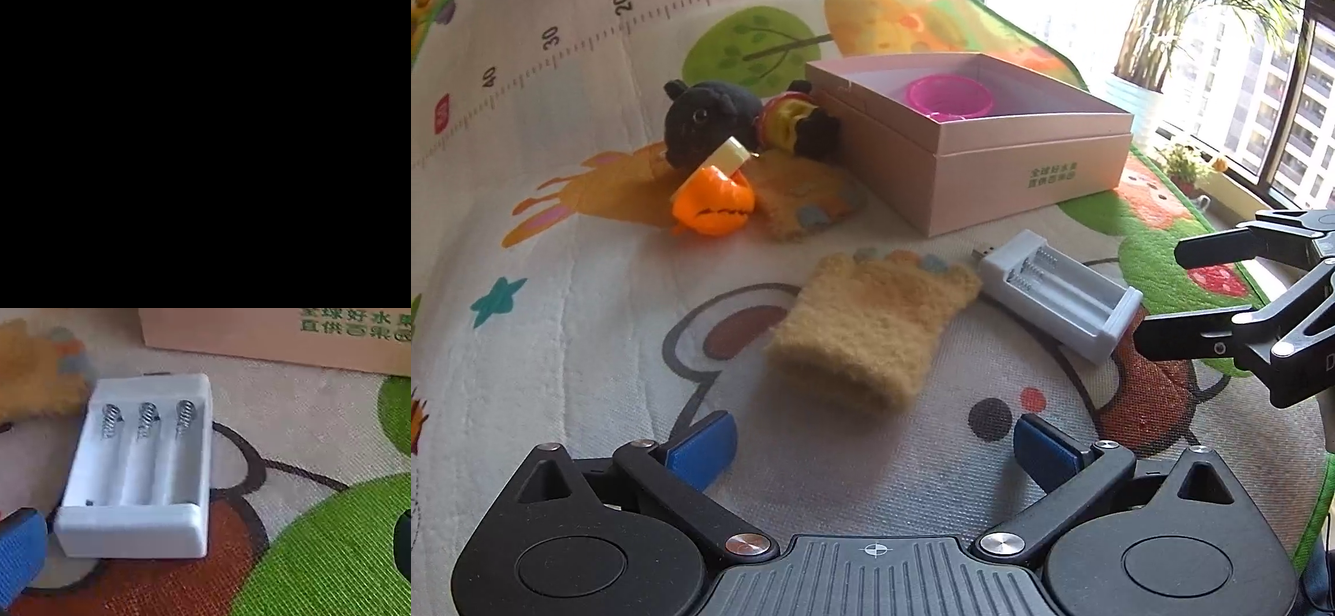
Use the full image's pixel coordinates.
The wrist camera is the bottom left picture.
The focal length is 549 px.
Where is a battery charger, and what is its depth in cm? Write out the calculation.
Position in the image: (144, 469)
Edges: (72, 463), (210, 469)
Span in the image = sqrt((210 - 72)**2 + (469 - 463)**2) = 138 px
True span ~ 4.9 cm
Depth = focal length * true span / span in the image = 549 * 4.9 / 138 = 19.5 cm
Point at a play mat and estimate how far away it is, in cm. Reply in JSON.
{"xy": [355, 535], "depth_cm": 17.2}
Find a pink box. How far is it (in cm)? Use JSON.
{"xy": [364, 322], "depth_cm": 21.7}
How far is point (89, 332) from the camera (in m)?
0.279
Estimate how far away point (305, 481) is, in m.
0.193
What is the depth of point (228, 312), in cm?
23.5
